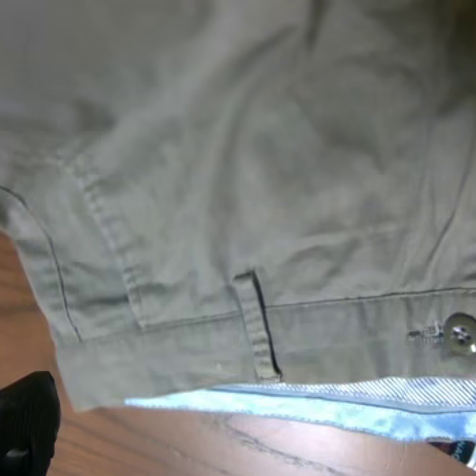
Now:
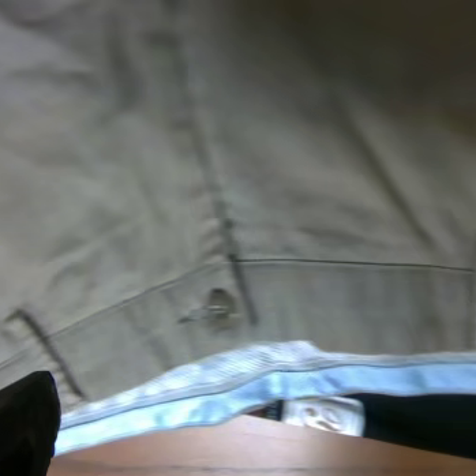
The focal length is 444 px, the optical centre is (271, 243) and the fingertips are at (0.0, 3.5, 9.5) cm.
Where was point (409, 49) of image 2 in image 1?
out of view
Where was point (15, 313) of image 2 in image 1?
[247, 273]
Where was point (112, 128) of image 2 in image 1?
[417, 128]
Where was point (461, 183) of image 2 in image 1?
out of view
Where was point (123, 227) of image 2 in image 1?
[390, 225]
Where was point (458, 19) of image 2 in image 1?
out of view
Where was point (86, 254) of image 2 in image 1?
[342, 241]
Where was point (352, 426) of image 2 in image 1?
out of view
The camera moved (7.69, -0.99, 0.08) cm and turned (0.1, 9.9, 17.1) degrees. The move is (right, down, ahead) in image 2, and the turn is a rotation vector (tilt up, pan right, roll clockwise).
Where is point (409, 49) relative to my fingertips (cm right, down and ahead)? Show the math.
Same point in image 1: out of view, so can't triangulate
Estimated depth ≈ 16.8 cm
Right of the camera = (x - centre x) * depth / focal length = (409 - 271) * 16.8 / 444 = 5.2 cm
Down from the camera = (y - centre y) * depth / focal length = (49 - 243) * 16.8 / 444 = -7.3 cm
From the fingertips = (right, down, depth) - fingertips = (5.2, -7.3, 16.8) - (0.0, 3.5, 9.5) = (5.2, -10.8, 7.3) cm
Would closing now pinch that exact spot? no
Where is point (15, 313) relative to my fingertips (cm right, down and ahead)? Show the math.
Same point in image 1: (247, 273)
Lens distortion: small
With the camera's turn undone = (247, 273) rotated by (-0.1, -9.9, -17.1) degrees = (180, 292)
Shift in x = 180 - 15 = 165 px
Pixels from centre = 180 - 271 = -91 px
Depth = (focal length * move right - pixels from centre * move ahead) / shift = (444 * 7.69 - (-91) * 0.08) / 165 = (3414.36 - (-7.28)) / 165 = 3421.64 / 165 = 20.7 cm
Right of the camera = (x - centre x) * depth / focal length = (15 - 271) * 20.7 / 444 = -11.9 cm
Down from the camera = (y - centre y) * depth / focal length = (313 - 243) * 20.7 / 444 = 3.3 cm
From the fingertips = (right, down, depth) - fingertips = (-11.9, 3.3, 20.7) - (0.0, 3.5, 9.5) = (-11.9, -0.2, 11.2) cm
Would closing now pinch that exact spot? no
